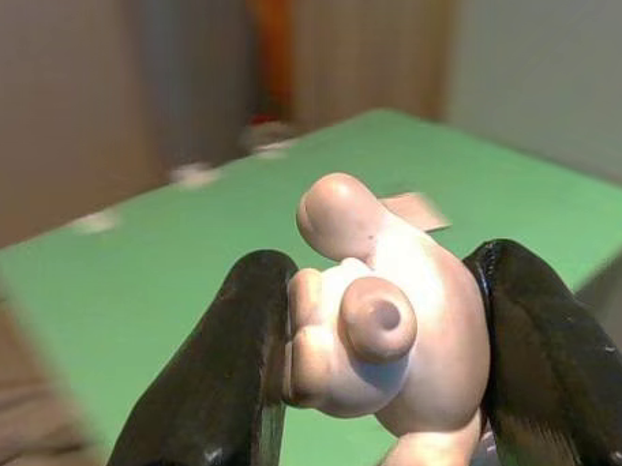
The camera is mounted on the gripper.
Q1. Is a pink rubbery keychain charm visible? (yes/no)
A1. Yes

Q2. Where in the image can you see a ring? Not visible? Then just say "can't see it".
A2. can't see it

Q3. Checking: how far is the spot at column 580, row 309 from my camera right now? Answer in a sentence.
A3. It's roughly 7.3 cm from the lens.

